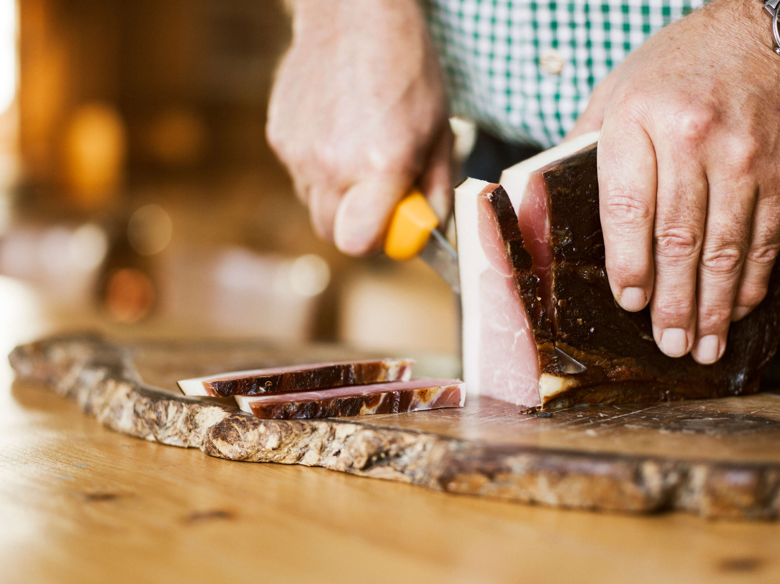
**Question:** Which is farther away in this picture, the slice of cured meat at [299, 378] or the knife at [437, 252]?
**Answer:** the knife

**Question:** What is the length of the slice of cured meat at [299, 378] at its widest or tallest, whichever is longer in metres?
**Answer:** 0.078 m

